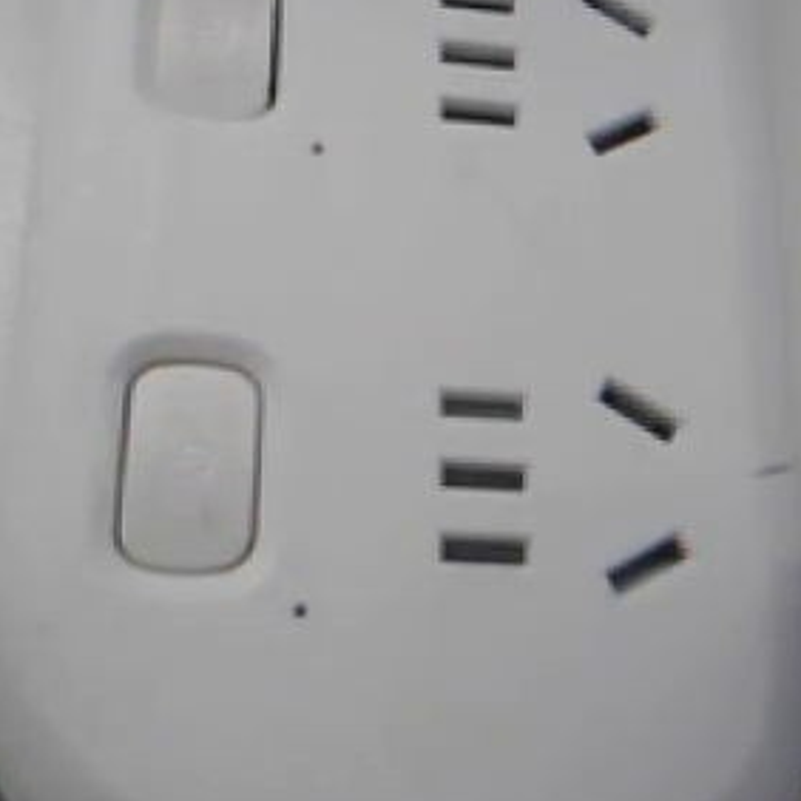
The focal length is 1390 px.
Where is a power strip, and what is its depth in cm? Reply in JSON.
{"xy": [396, 580], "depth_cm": 11.3}
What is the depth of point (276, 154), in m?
0.13
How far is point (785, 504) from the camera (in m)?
0.12
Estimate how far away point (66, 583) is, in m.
0.11
